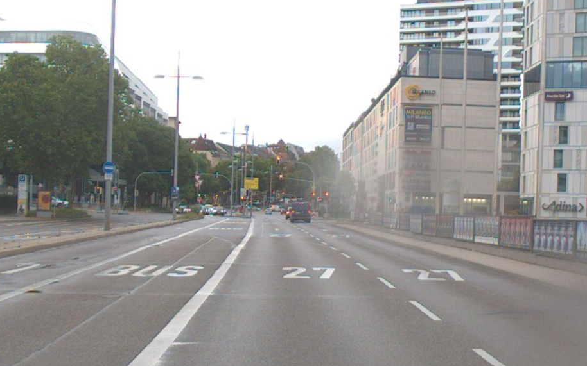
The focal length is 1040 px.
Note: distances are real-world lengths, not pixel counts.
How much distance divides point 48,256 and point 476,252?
13.3 metres

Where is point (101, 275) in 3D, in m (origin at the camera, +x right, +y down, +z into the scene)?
(-4.12, 1.91, 22.31)

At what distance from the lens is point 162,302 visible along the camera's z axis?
16.4 meters

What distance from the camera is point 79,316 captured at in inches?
571

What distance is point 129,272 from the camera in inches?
942

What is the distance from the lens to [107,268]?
24.5 m

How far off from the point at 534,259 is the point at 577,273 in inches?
210

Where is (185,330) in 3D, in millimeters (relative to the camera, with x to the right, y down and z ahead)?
(-1345, 1757, 12939)

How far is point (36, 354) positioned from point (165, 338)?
1.73 m

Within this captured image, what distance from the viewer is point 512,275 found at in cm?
2399

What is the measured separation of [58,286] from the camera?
1928 cm

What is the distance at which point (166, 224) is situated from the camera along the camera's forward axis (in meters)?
76.2

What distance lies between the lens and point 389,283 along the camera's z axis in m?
20.9

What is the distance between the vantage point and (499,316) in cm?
1484

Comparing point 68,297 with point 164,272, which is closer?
point 68,297

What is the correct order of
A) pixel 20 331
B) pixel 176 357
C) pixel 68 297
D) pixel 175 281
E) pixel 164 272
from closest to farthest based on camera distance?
pixel 176 357, pixel 20 331, pixel 68 297, pixel 175 281, pixel 164 272

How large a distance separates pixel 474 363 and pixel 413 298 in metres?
7.30

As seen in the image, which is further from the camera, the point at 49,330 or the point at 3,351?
the point at 49,330

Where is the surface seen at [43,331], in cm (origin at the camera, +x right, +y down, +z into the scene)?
(-304, 173, 1270)

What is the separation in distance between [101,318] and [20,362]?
13.0 feet

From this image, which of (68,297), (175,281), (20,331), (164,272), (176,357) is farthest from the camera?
(164,272)

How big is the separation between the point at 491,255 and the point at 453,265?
323 cm

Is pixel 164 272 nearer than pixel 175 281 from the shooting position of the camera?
No
